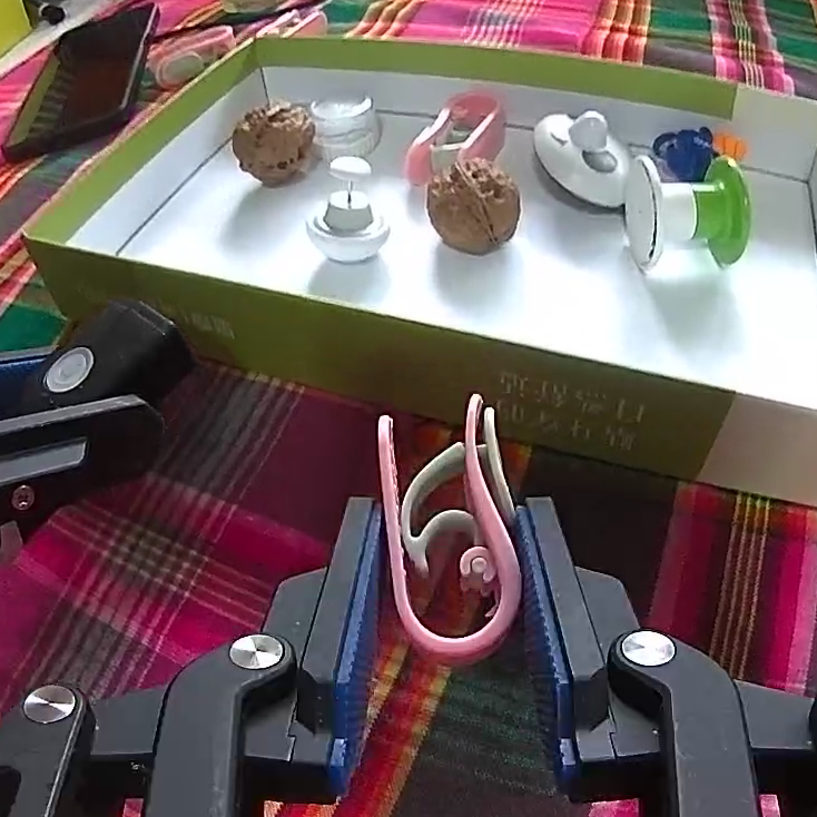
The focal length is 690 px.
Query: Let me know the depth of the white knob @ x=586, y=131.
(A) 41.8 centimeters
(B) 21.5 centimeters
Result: B
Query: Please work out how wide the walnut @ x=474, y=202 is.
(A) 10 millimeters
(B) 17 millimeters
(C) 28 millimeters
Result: C
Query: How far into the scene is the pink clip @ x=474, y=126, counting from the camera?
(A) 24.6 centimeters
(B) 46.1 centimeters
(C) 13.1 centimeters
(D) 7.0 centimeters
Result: A
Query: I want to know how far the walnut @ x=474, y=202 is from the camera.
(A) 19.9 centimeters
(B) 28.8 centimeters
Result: A
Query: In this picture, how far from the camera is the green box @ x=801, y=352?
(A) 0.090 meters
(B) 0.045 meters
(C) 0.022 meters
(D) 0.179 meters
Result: D
